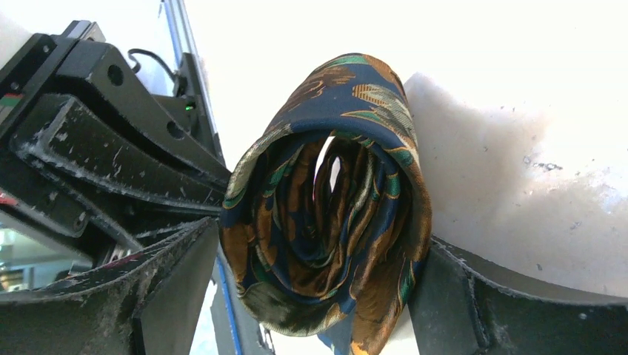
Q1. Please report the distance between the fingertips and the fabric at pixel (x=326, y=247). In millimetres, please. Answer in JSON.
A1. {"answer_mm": 15}

